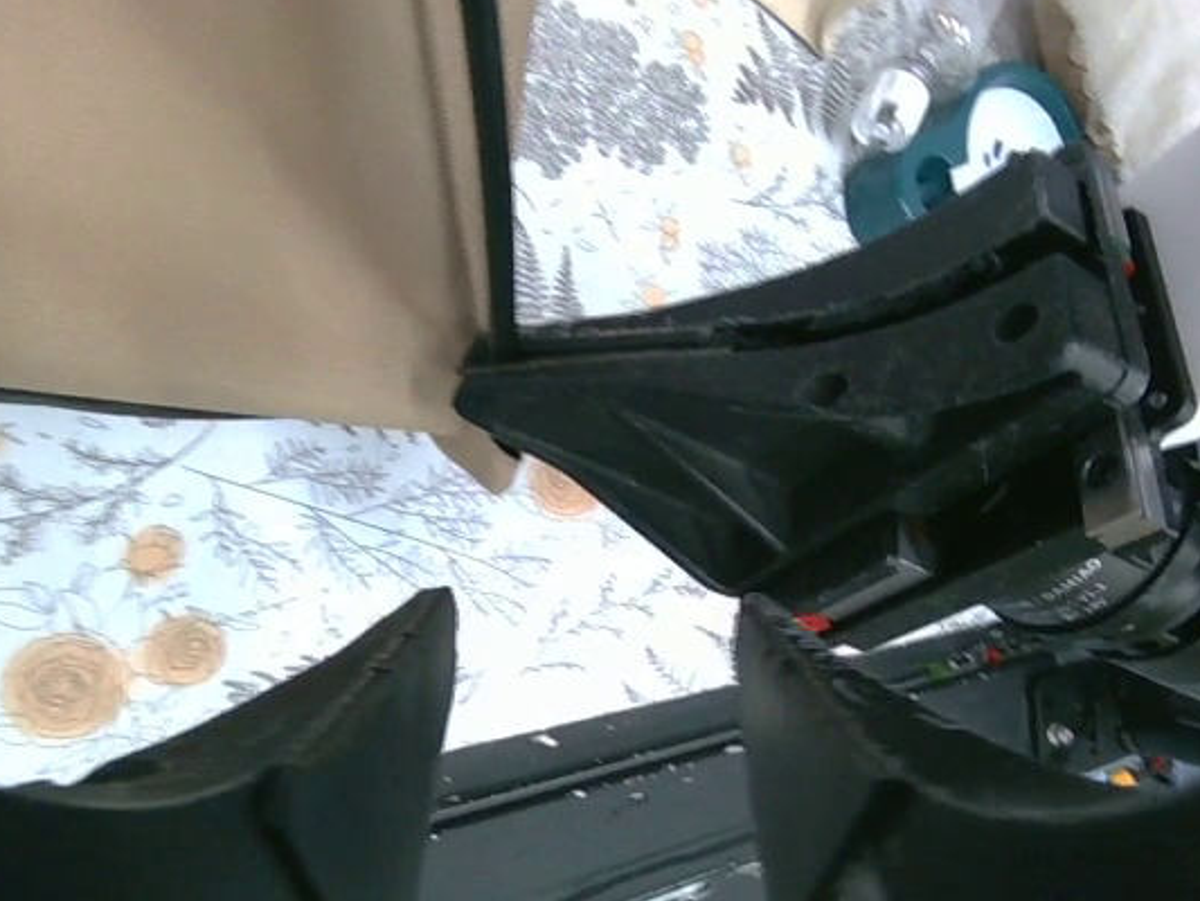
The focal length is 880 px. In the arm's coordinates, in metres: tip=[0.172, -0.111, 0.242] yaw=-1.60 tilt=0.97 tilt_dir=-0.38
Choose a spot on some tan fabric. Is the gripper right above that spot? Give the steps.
Tan fabric: at (230, 226)
Where the gripper would land: (336, 550)
Error right in the picture ≈ -0.056 m
Error up in the picture ≈ 0.066 m
Picture right, in the arm's axes = (cos(yaw), sin(yaw)) = (cos(-1.60), sin(-1.60)) = (-0.029, -1.000)
Picture up, in the arm's axes = (-sin(yaw), cos(yaw)) = (1.000, -0.029)
Move = error right × picture right + error up × picture up = -0.056 × (-0.029, -1.000) + 0.066 × (1.000, -0.029) = (0.068, 0.054) m
Goal = tip + move = (0.172, -0.111) + (0.068, 0.054) = (0.240, -0.057) m
Distance to move = √(0.068² + 0.054²) = 0.087 m
Lined up (within 0.02 m)? 0.087 ≥ 0.02, so no
